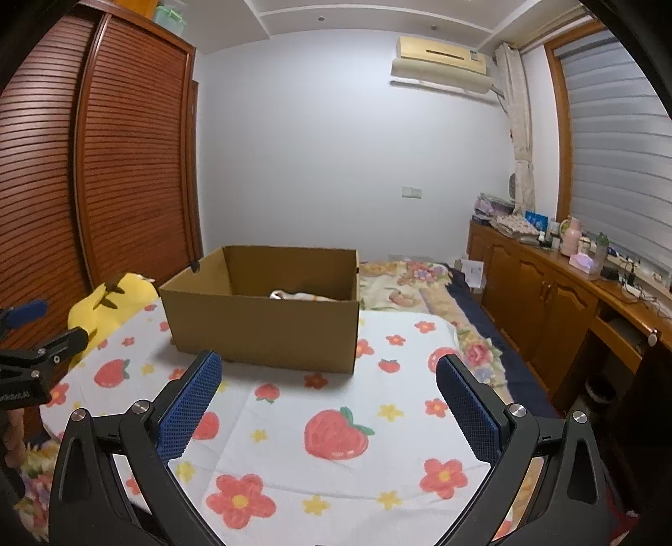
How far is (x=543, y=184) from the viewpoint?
1.383 metres

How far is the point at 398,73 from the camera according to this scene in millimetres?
1549

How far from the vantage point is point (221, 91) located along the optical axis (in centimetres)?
176.5

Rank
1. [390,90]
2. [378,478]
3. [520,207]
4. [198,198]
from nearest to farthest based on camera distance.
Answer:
[378,478], [520,207], [390,90], [198,198]

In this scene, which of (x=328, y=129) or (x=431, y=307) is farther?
(x=328, y=129)

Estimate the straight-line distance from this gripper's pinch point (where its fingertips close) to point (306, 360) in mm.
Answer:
246

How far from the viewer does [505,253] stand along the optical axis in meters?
1.493

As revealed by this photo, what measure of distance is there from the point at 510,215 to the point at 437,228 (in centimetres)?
68.8

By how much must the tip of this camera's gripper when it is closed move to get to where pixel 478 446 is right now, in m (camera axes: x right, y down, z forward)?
(0.049, 0.020, -0.067)

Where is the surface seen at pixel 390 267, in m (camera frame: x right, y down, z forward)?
(0.349, -0.061, 1.457)

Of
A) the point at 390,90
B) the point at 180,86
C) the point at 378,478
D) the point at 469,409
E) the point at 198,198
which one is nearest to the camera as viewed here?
the point at 469,409

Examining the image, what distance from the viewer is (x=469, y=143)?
1802 mm

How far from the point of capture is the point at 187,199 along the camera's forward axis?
1.220 meters

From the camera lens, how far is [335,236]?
2.249 metres

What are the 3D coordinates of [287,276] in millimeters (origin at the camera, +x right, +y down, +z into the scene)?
(-92, -4, 558)

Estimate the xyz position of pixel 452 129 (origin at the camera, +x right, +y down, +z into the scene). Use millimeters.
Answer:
(1061, -1278, 1780)

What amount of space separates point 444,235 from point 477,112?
1222mm

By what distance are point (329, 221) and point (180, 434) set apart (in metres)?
2.204

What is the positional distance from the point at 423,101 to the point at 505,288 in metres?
1.637

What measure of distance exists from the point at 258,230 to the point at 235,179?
0.524 metres

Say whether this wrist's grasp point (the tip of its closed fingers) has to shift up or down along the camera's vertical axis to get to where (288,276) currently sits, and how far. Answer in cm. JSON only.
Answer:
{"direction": "up", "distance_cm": 4.0}

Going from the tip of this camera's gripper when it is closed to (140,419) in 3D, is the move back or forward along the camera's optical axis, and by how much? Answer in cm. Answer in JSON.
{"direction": "back", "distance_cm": 7.6}

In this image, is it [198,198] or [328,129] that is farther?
[198,198]

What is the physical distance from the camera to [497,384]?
62.0 cm

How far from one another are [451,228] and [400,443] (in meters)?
2.234

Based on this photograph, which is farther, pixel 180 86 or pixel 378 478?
pixel 180 86

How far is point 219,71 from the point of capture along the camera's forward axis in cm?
167.6
